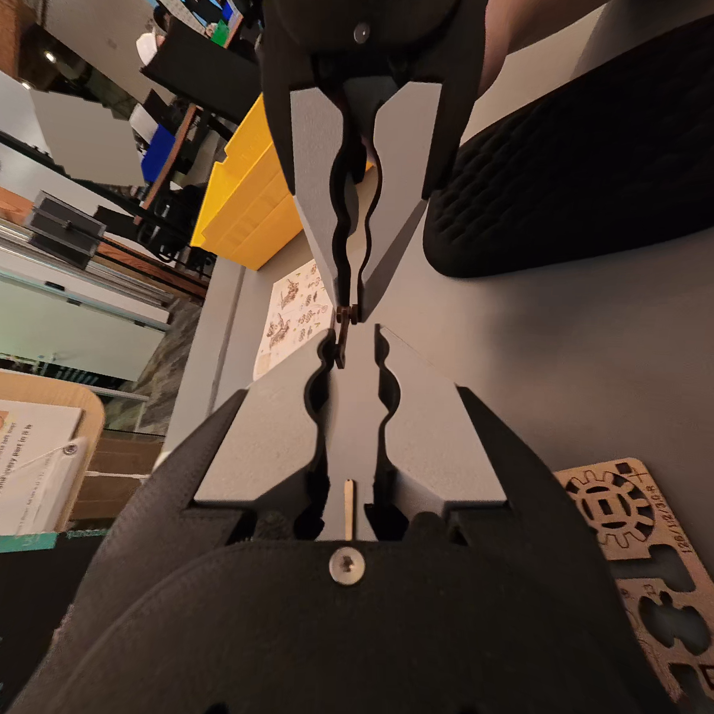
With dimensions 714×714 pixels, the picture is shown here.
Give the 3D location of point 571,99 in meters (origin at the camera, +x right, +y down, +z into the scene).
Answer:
(0.135, -0.163, 0.189)

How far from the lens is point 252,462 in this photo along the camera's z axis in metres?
0.07

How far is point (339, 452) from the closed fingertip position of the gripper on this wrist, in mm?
138

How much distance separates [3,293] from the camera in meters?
2.98

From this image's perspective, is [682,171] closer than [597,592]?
No

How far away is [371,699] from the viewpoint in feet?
0.12

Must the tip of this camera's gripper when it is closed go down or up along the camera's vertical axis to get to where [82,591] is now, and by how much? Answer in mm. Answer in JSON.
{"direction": "down", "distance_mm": 54}

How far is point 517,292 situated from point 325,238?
5.11 inches

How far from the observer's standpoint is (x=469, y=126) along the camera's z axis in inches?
10.81

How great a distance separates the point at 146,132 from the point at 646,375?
8.259ft

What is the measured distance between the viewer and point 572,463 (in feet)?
0.48

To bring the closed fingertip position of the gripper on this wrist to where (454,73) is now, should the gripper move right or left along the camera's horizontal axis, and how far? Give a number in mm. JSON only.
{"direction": "right", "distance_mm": 38}

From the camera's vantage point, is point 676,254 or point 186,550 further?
point 676,254

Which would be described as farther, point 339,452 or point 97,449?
point 97,449

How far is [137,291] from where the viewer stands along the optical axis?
4.15m

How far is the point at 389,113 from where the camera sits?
0.403 feet

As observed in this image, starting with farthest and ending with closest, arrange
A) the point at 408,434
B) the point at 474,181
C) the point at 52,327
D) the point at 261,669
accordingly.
the point at 52,327 > the point at 474,181 > the point at 408,434 > the point at 261,669

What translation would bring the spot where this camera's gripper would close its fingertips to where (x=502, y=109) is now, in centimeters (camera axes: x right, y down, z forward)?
(12.3, -19.5, 10.0)

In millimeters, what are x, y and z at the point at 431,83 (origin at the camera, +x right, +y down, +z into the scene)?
(29, -107, 117)

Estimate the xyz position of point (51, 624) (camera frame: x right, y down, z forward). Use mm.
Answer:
(-252, 221, 247)

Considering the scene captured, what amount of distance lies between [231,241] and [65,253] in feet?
7.46

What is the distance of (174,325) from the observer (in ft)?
12.38

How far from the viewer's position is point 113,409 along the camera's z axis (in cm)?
452.1

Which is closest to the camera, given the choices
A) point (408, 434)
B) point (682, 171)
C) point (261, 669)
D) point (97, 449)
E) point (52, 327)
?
point (261, 669)

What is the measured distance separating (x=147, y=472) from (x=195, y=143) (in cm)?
241.4

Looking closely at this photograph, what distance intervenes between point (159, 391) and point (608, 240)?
391.6 cm

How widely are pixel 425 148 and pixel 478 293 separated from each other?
0.11m
